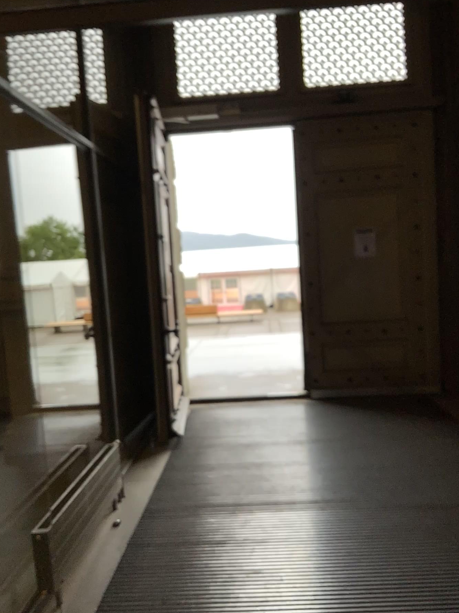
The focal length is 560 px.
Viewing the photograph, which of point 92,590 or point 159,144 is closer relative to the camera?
point 92,590

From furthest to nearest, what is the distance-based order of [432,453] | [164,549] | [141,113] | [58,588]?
[141,113] > [432,453] > [164,549] > [58,588]

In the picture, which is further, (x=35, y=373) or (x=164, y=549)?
(x=35, y=373)

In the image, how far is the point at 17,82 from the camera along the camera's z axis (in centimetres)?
438

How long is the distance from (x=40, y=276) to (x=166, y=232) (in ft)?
3.56

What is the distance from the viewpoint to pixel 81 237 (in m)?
4.63

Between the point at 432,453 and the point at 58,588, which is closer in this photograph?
the point at 58,588

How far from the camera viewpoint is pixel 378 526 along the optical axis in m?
3.01

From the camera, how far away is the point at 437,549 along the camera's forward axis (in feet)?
9.01

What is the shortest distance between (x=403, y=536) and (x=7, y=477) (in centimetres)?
277

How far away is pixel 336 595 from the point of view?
2.42 meters

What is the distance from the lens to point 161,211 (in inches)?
177

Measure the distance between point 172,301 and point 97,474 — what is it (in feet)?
6.31

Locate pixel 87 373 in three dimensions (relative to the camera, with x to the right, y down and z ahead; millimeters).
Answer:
(-1185, 561, 4625)

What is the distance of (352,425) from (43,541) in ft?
10.1

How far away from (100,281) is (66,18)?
2688 mm

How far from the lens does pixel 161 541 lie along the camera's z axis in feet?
9.80

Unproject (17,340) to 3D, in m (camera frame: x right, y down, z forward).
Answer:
(-1.74, 0.28, 4.56)

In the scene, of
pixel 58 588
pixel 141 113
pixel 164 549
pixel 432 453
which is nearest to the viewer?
pixel 58 588

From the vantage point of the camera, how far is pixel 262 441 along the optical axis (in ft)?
14.8

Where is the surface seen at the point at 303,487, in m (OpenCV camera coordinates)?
(0.48, 1.16, 3.57)

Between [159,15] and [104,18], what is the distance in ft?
0.58

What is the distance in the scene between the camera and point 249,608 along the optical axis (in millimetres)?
2370
